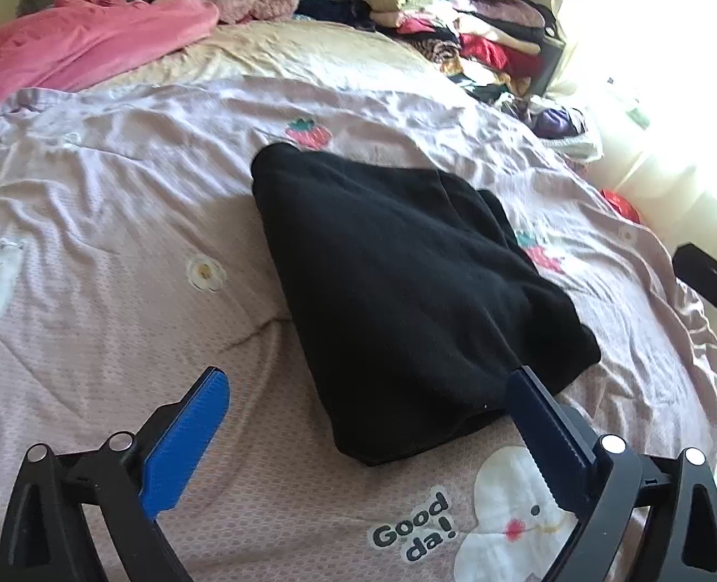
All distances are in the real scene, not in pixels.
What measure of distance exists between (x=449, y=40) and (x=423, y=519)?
5.607 ft

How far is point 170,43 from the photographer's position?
1.991 feet

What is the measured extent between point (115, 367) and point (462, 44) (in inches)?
69.58

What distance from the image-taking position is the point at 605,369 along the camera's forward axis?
0.225 metres

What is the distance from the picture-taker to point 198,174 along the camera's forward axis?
29.0 cm

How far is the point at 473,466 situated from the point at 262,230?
8.94 inches

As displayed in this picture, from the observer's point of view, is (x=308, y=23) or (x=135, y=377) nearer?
(x=135, y=377)

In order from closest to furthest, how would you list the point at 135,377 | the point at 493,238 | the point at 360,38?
the point at 135,377, the point at 493,238, the point at 360,38

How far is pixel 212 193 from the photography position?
0.279 meters

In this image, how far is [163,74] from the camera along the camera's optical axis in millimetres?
520

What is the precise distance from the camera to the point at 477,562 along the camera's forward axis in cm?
13.7

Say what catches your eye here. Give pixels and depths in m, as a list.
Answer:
- folded black garment (404, 290): 0.171 m
- lilac printed bedspread (87, 256): 0.205 m

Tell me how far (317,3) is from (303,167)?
5.610 feet

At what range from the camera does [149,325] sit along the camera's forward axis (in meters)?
0.192

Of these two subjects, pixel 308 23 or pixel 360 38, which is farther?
pixel 308 23

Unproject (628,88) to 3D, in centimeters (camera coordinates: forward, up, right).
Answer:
(108.0, 100.6, 135.7)

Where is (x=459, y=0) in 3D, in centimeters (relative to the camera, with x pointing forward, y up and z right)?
(116.9, 141.6, 49.2)

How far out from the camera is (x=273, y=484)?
0.488ft
